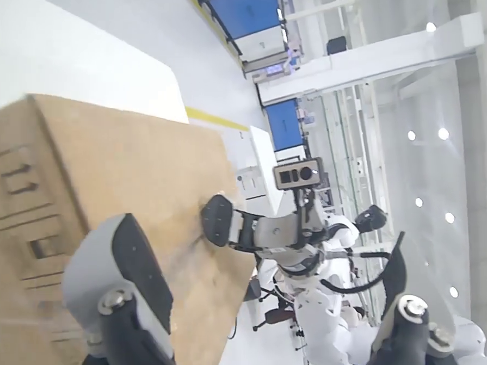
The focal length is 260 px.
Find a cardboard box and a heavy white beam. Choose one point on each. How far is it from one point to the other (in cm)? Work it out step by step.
Cardboard box: at (9, 194), depth ≈ 13.2 cm
Heavy white beam: at (459, 36), depth ≈ 350.4 cm
Difference across the image ≈ 389.6 cm
Depth difference = 350.4 - 13.2 = 337.2 cm
Total distance = sqrt(difference across the image^2 + depth difference^2) = sqrt(389.6^2 + 337.2^2) = 515.3 cm
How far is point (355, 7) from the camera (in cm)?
481.7
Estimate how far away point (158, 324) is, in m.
0.08
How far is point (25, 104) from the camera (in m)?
0.12
